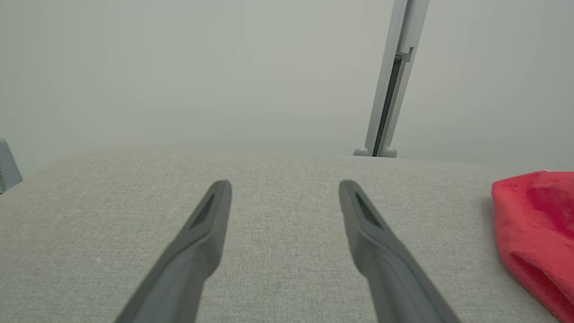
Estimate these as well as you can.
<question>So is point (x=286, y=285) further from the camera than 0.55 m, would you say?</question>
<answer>No.</answer>
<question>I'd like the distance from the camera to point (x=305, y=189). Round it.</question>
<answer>0.35 m.</answer>
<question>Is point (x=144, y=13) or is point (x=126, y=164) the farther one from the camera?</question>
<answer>Point (x=144, y=13).</answer>
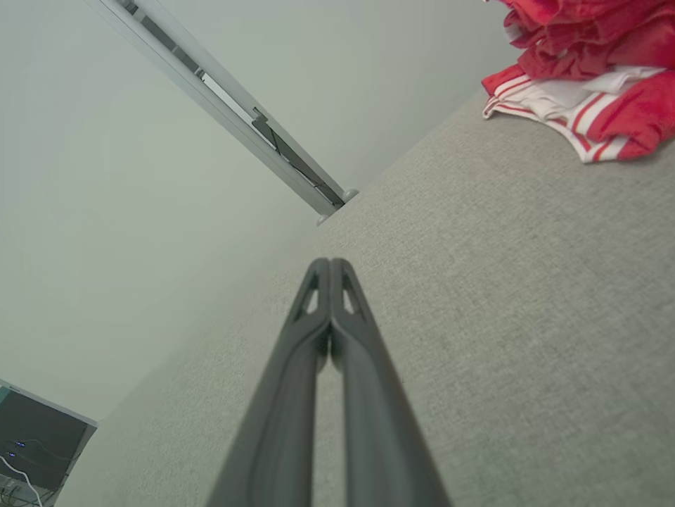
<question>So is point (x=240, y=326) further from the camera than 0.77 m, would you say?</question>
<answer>No.</answer>
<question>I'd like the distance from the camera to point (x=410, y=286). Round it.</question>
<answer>0.24 m.</answer>
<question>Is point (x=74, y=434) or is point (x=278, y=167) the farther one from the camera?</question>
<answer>Point (x=74, y=434).</answer>
